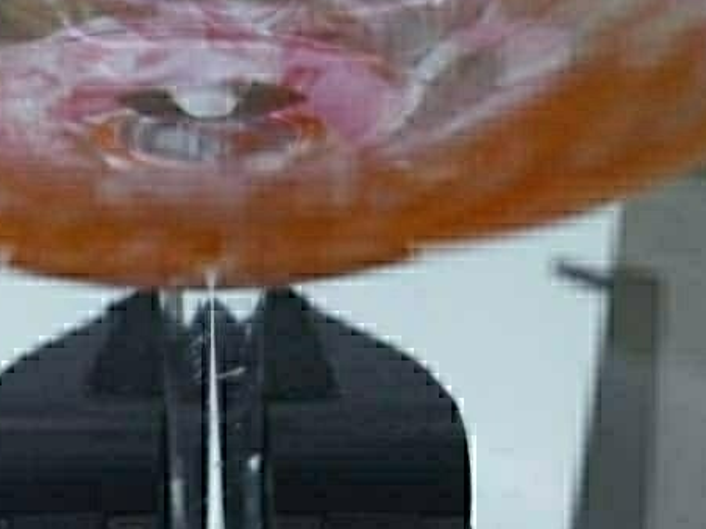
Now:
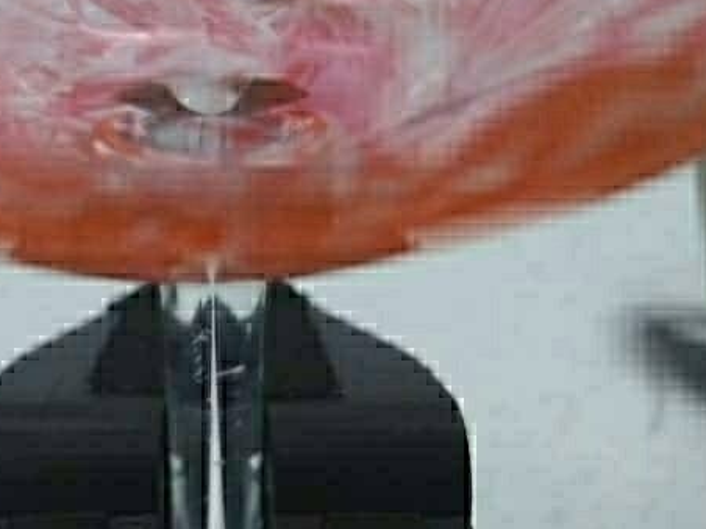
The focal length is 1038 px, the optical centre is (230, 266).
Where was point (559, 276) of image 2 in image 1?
out of view
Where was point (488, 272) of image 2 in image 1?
out of view
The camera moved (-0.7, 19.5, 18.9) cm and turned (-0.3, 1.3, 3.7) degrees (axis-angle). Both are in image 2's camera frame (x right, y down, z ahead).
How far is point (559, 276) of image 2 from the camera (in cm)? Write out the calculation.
In image 1: out of view, so can't triangulate
Estimated depth ≈ 34.6 cm
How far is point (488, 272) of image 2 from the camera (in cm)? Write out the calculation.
In image 1: out of view, so can't triangulate
Estimated depth ≈ 34.3 cm
